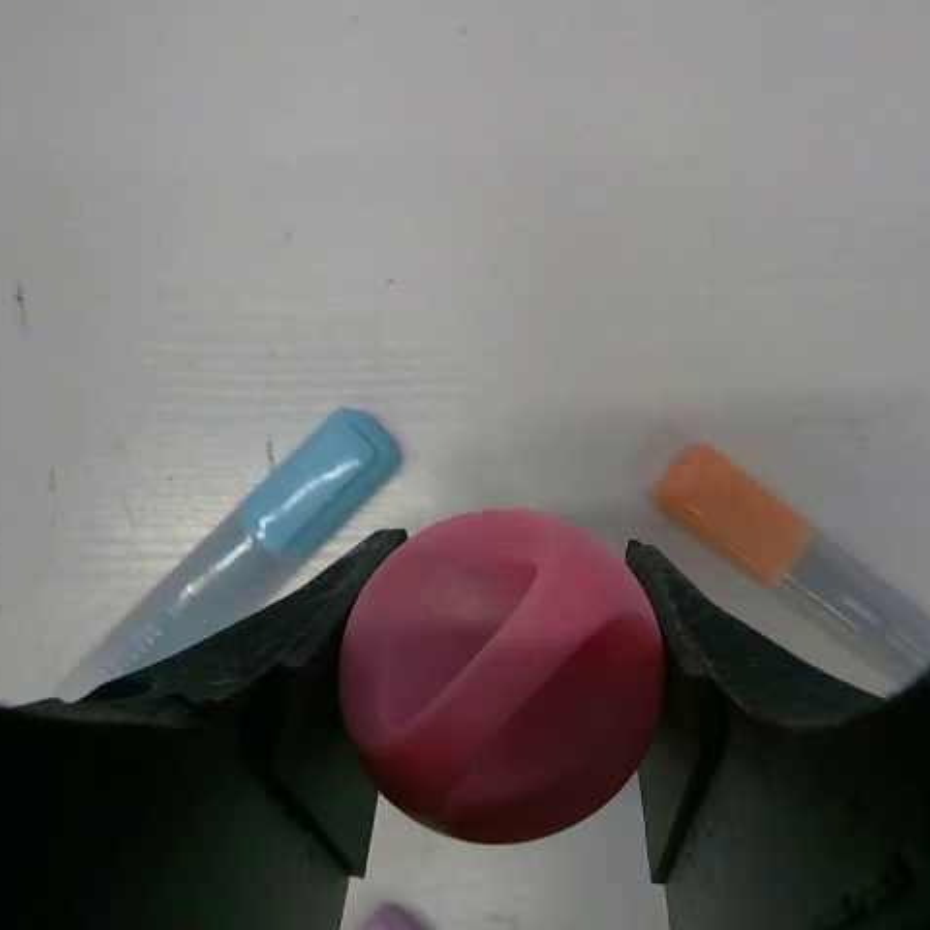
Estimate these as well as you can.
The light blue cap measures 23 mm across.
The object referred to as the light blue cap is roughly 45 mm long.
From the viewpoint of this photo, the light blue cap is 212 mm away.
